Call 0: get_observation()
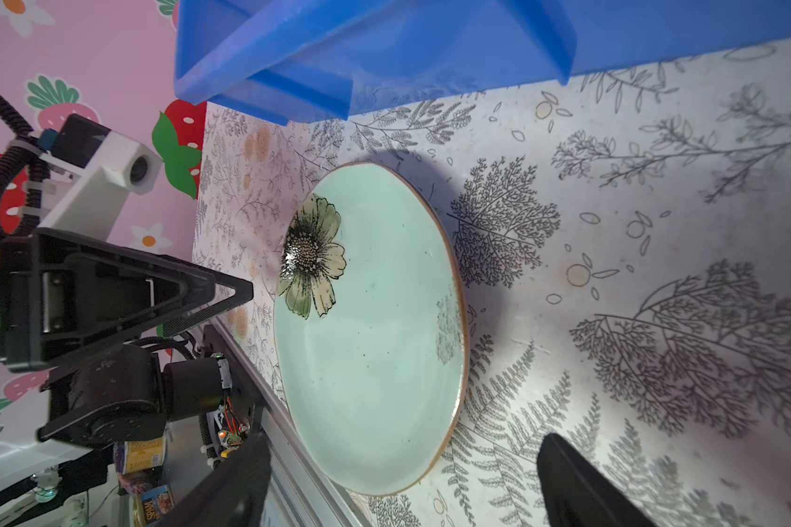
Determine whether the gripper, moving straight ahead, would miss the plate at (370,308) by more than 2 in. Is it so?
No
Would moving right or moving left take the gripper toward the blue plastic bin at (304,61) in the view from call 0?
left
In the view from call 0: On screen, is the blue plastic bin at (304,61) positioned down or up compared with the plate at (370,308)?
up
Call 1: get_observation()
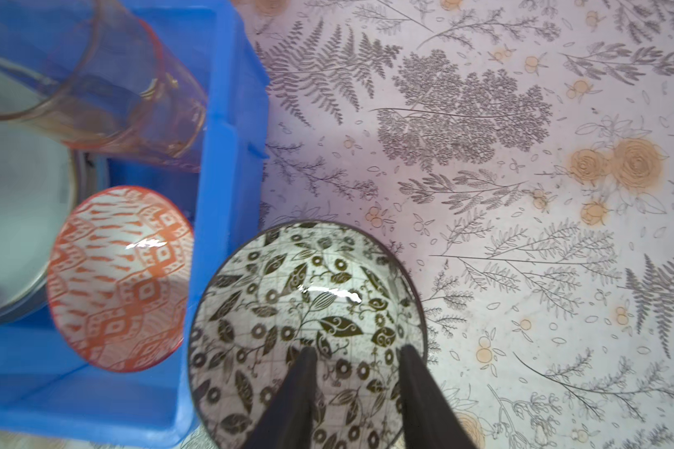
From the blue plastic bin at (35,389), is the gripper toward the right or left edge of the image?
right
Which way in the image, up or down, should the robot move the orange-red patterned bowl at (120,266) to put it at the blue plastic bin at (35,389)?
down
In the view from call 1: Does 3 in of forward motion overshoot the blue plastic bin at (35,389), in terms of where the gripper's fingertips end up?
Yes
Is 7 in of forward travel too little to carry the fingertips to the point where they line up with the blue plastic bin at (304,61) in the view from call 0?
No
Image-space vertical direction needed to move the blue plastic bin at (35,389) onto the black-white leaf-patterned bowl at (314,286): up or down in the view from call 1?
up
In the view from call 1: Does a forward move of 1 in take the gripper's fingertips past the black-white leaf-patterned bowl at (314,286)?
No
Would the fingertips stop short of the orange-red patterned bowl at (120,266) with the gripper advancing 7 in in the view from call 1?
No
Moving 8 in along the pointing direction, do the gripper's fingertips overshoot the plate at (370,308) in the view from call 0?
Yes
